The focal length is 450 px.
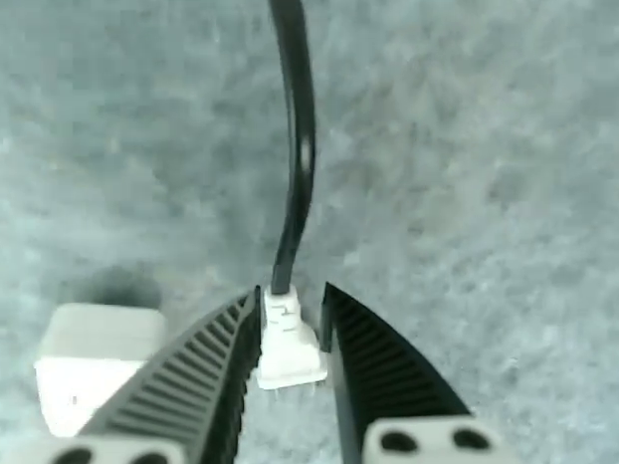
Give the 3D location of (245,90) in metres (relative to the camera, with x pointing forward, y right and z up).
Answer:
(0.112, -0.016, 0.035)

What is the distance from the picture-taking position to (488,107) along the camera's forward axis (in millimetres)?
123

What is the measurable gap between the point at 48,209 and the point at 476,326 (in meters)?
0.15

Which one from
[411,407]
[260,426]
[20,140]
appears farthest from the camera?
[260,426]

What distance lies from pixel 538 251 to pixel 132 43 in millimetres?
136

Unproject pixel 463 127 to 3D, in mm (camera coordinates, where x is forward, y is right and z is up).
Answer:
(126, 43, 29)

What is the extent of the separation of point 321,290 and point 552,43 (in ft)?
0.32

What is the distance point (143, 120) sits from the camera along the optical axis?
0.11 meters

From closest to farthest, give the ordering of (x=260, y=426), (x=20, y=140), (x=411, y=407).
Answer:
(x=411, y=407)
(x=20, y=140)
(x=260, y=426)

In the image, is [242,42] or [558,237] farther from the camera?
[558,237]

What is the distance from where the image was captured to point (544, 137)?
5.08 inches

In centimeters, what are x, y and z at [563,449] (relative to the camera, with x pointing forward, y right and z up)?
(22.8, 13.0, -11.1)

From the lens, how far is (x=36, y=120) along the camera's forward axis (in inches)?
4.38

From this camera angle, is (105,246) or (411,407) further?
(105,246)

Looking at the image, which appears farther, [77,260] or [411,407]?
[77,260]

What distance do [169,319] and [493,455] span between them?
0.375 feet

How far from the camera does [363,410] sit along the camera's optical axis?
0.270ft

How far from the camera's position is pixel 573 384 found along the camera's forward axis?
19.7cm

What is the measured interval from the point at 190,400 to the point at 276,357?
0.169ft

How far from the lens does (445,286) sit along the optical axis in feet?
0.52

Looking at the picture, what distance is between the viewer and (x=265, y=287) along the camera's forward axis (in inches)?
5.82

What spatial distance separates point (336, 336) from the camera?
0.11 metres

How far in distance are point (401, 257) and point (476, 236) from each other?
0.081 feet
